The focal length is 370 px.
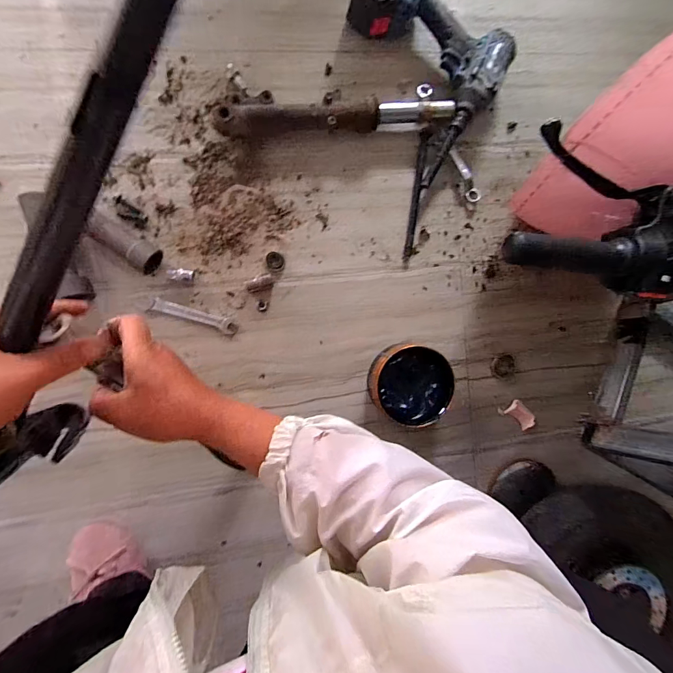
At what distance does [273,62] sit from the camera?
1.840 ft

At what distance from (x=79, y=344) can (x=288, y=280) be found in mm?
326

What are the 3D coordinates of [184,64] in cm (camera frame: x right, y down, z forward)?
(-21.9, -39.2, 52.8)

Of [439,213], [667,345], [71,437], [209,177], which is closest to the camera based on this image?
[71,437]

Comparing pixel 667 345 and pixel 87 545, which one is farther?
pixel 667 345

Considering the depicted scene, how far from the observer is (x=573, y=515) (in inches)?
24.04

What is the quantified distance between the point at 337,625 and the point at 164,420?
192 mm

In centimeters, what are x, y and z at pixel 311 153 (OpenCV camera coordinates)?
(-3.8, -27.7, 55.6)

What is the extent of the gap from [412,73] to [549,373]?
0.560 m

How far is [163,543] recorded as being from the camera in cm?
56.6

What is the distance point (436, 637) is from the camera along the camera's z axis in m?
0.206

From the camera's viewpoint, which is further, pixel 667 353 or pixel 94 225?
pixel 667 353

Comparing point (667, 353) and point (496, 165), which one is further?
point (667, 353)

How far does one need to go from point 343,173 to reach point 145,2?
416 mm

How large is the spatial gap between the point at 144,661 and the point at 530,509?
647mm

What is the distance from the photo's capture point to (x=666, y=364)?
0.698 meters

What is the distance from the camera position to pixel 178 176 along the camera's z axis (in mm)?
536

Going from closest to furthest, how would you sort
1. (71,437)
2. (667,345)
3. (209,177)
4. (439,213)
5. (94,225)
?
(71,437), (94,225), (209,177), (439,213), (667,345)

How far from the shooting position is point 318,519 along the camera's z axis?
1.004ft

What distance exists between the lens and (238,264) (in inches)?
21.92

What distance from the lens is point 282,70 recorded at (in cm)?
55.6

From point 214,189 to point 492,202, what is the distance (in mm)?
447

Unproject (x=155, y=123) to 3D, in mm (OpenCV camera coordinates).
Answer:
(-261, -307, 528)
